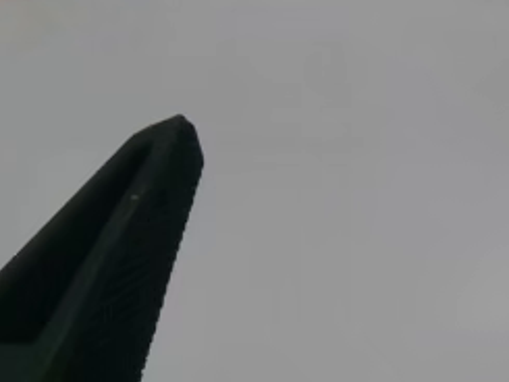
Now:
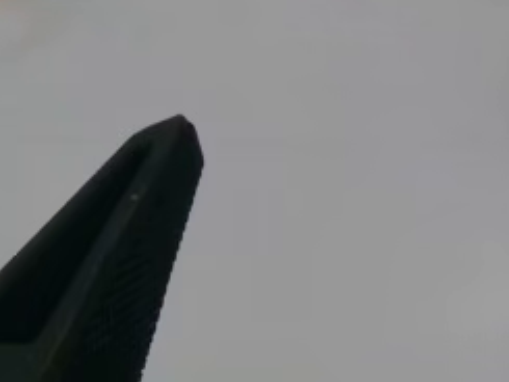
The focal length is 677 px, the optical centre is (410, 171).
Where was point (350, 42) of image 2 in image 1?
[349, 40]
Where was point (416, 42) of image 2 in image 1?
[416, 40]
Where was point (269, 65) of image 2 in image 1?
[267, 64]
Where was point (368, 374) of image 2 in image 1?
[367, 378]
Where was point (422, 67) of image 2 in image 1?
[422, 65]
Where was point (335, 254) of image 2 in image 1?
[334, 255]
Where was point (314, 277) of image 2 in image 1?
[313, 278]
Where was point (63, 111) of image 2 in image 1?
[59, 110]
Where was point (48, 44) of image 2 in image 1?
[45, 43]
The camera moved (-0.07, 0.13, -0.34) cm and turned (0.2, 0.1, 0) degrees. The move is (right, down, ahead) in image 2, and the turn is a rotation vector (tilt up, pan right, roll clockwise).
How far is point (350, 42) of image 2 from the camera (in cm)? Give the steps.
Same point in image 1: (349, 40)
Lens distortion: small
Without the rotation = (349, 40) rotated by (-0.2, -0.1, 0) degrees = (348, 42)
Disparity in x = 348 - 350 = -2 px, too small to triangulate
Depth ≈ 40.9 cm
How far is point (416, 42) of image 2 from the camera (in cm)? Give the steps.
Same point in image 1: (416, 40)
Lens distortion: small
Without the rotation = (416, 40) rotated by (-0.2, -0.1, 0) degrees = (415, 42)
Disparity in x = 415 - 416 = -1 px, too small to triangulate
Depth ≈ 41.3 cm
